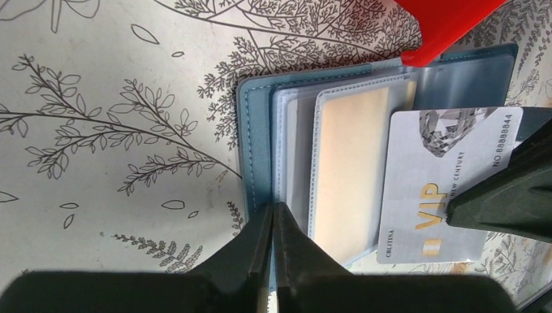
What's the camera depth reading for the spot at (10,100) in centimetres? About 9.3cm.
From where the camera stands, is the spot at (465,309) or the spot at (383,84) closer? Pretty sure it's the spot at (465,309).
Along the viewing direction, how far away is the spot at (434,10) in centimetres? Roughly 12.0cm from the viewpoint.
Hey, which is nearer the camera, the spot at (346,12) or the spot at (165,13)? It's the spot at (165,13).
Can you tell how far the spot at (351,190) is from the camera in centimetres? About 15.7cm.
